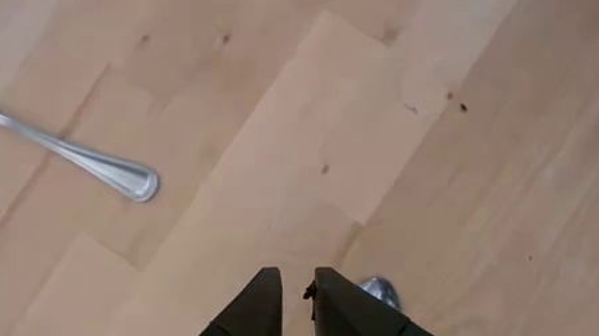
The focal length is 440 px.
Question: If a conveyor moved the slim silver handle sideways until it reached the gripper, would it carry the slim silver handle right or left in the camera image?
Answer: right

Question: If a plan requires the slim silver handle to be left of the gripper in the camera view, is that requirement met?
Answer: yes

